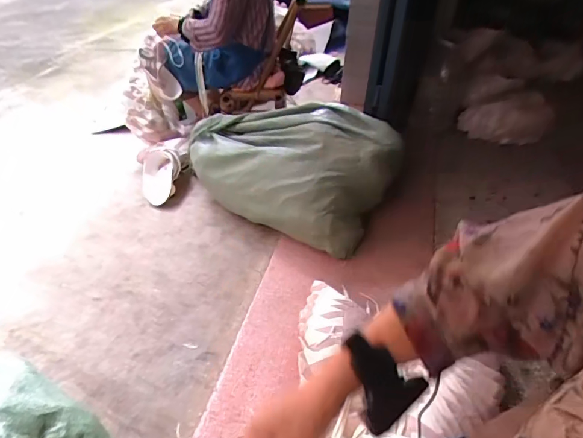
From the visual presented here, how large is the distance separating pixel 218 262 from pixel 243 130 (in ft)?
1.562

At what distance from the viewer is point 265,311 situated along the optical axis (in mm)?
1103

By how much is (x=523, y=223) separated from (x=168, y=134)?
1598 millimetres

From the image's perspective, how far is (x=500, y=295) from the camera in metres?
0.305

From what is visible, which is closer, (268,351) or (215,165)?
(268,351)

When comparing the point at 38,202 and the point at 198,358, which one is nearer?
the point at 198,358

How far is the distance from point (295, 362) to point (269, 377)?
0.074m

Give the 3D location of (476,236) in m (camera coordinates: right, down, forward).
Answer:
(0.164, 0.016, 0.343)

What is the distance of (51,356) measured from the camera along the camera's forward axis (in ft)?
3.422

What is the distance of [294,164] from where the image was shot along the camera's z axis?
119.9 cm

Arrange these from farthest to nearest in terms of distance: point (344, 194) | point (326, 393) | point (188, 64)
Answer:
point (188, 64) > point (344, 194) > point (326, 393)

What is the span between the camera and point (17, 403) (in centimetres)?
67.4

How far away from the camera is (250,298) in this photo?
1164mm

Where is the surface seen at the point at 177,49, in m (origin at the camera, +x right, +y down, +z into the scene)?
(-0.473, -0.700, 1.605)

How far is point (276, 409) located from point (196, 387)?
2.263ft

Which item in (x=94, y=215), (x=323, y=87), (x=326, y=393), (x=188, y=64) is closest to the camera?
(x=326, y=393)

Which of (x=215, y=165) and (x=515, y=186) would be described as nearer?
(x=215, y=165)

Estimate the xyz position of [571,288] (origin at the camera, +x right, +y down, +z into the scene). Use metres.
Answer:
(0.198, 0.049, 0.273)

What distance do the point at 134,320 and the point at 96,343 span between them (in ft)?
0.402

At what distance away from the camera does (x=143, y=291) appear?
3.957 ft

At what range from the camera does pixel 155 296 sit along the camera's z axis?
1186 millimetres

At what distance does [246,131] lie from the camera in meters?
1.380

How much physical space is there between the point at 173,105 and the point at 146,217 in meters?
0.620
